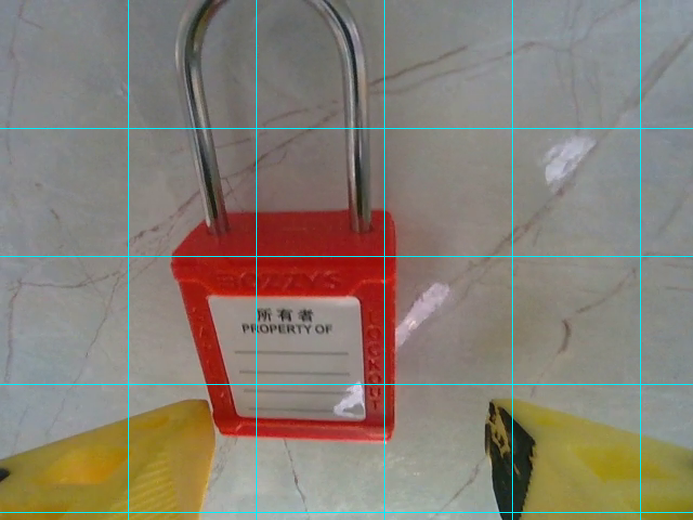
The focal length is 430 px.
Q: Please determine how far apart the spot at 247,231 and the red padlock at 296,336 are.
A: About 2.2 centimeters.
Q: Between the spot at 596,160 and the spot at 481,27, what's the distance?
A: Estimated: 3.2 centimeters.
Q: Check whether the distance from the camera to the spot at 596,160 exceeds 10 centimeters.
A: No.
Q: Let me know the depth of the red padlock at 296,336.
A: 7.6 centimeters, roughly.
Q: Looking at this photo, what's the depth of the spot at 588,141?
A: Close to 7.6 centimeters.
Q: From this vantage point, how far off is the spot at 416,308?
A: About 9.6 centimeters.
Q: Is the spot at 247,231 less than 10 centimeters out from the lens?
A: Yes.
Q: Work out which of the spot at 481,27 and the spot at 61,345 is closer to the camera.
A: The spot at 481,27 is in front.
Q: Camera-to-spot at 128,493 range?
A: I'd say 6.0 centimeters.
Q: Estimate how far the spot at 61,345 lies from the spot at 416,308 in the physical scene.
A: Estimated: 9.3 centimeters.
